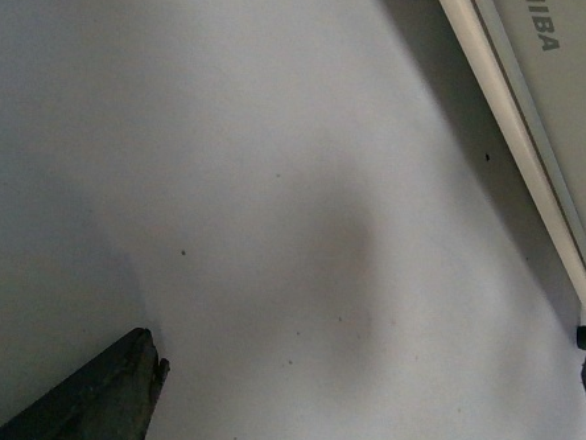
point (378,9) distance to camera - 182 millimeters
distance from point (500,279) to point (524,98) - 115 millimeters
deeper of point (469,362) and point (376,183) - point (469,362)
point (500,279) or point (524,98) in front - point (524,98)
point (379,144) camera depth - 177 millimeters
